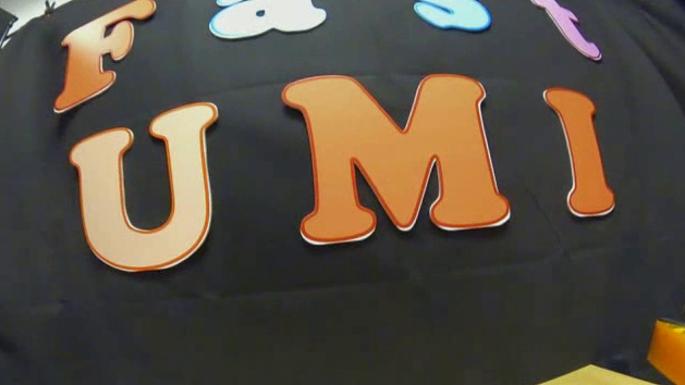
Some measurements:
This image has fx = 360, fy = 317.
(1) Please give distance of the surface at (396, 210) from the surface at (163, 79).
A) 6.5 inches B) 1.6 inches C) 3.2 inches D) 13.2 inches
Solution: D
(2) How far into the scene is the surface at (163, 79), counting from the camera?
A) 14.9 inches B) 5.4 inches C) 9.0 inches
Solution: A
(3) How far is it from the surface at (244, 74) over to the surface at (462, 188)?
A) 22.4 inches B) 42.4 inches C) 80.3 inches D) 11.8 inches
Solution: D
